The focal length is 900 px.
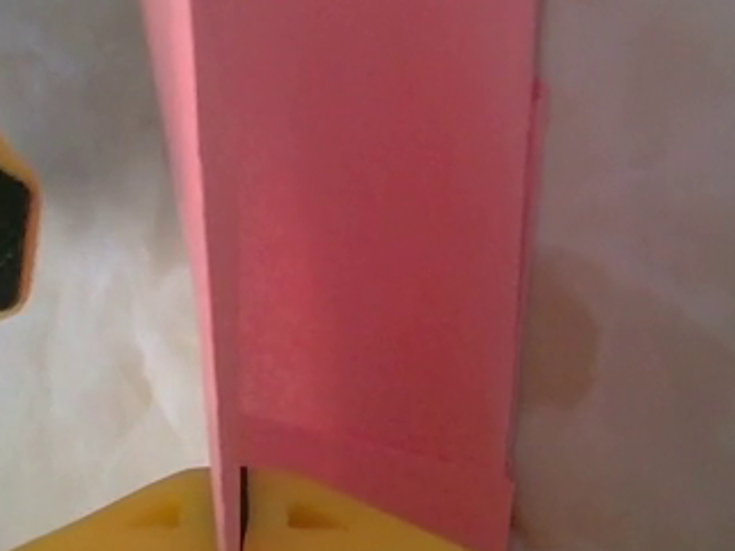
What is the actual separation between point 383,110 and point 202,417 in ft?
0.173

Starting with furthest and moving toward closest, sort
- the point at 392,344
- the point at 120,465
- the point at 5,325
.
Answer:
the point at 5,325
the point at 120,465
the point at 392,344

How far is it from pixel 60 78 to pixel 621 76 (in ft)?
0.350

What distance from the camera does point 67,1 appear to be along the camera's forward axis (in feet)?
0.521

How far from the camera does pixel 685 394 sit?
0.294 feet

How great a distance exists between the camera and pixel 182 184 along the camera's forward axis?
130 millimetres

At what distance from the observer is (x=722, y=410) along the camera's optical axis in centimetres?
8.8

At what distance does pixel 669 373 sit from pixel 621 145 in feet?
0.074

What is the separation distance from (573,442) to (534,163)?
29 millimetres

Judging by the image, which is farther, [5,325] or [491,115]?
[5,325]

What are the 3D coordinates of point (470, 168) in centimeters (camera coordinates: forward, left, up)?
(10.3, -1.1, 1.2)

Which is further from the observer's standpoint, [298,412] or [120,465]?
[120,465]

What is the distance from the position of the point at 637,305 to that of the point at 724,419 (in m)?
0.013

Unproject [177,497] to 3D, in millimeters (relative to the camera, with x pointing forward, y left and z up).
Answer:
(84, 18, -20)

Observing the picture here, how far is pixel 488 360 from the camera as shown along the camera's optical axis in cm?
10.1

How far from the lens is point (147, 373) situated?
0.139 m

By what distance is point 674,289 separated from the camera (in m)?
0.090

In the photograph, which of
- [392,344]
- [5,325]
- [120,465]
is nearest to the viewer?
[392,344]

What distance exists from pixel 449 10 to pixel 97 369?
0.084 metres

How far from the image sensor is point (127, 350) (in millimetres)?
143

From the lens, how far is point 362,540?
0.256 feet

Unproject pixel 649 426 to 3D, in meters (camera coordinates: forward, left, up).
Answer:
(0.092, -0.026, -0.014)

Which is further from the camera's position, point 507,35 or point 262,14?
point 262,14
